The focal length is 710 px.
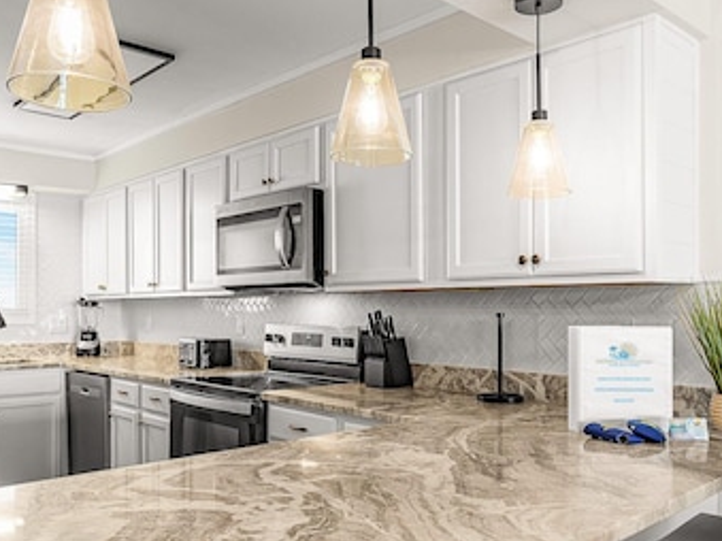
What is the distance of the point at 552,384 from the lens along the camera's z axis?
8.64ft

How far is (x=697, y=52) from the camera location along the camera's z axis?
7.68 ft

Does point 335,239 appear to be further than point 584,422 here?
Yes

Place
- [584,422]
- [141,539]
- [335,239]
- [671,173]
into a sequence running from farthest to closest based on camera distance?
[335,239] → [671,173] → [584,422] → [141,539]

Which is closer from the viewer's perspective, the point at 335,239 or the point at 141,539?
the point at 141,539

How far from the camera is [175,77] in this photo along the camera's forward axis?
12.1 ft

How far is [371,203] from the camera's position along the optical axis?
2.99 m

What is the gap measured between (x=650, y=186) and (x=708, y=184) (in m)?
0.32

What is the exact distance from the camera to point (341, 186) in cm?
314

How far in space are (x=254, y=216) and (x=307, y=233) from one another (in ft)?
1.51

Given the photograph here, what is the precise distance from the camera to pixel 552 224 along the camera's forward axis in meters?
2.32

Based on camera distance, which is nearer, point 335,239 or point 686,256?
point 686,256

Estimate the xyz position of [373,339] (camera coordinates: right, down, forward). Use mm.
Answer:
(60, 323, 3222)

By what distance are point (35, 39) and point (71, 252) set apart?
15.6ft

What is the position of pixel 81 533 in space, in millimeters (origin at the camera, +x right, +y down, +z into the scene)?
(-411, 388, 1012)

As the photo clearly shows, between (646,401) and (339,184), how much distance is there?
1.73 meters

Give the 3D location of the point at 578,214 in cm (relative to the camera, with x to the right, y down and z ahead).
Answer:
(69, -17, 226)

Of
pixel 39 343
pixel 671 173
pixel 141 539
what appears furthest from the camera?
pixel 39 343

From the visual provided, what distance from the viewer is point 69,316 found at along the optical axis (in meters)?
5.50

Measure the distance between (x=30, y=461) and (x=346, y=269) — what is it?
2736 mm

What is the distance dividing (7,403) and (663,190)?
13.0 feet

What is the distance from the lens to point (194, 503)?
1.17 meters

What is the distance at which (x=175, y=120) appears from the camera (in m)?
4.46
